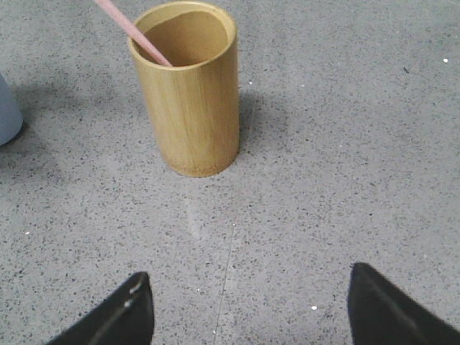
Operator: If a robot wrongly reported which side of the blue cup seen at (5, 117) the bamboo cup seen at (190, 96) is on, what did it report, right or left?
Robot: Left.
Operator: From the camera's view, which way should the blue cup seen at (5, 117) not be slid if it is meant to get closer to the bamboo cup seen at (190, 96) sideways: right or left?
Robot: Left.
